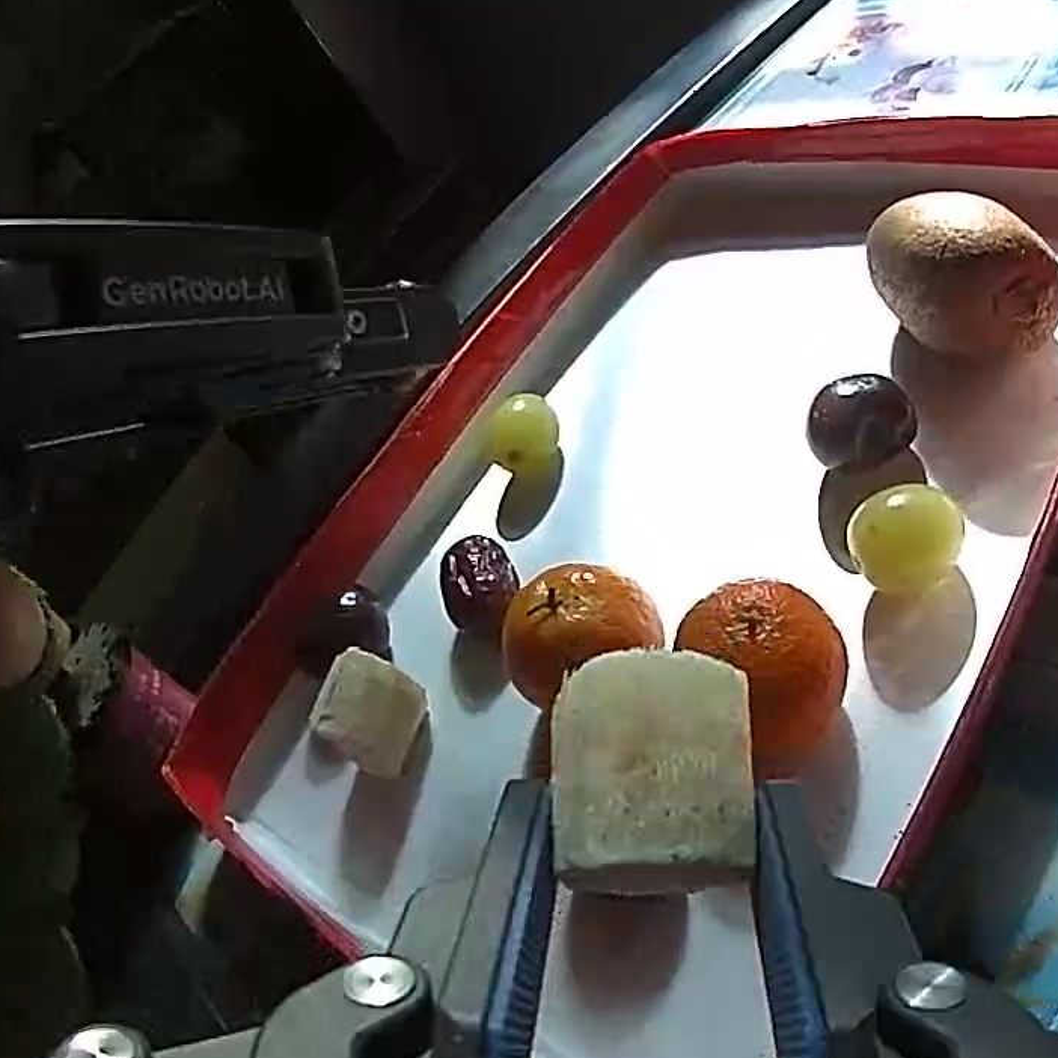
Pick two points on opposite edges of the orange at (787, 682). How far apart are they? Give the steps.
Real span ≈ 3.6 cm
Edges: (722, 587), (824, 735)
Apparent span = sqrt((824 - 722)^2 + (735 - 587)^2) = 180 px
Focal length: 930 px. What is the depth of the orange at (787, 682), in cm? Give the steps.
Depth = focal length * real span / apparent span = 930 * 3.6 / 180 = 18.6 cm
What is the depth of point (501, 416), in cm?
28.7
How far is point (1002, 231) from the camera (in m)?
0.203
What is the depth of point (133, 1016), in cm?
22.8
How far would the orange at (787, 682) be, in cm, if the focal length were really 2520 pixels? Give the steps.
Depth = focal length * real span / apparent span = 2520 * 3.6 / 180 = 50.4 cm
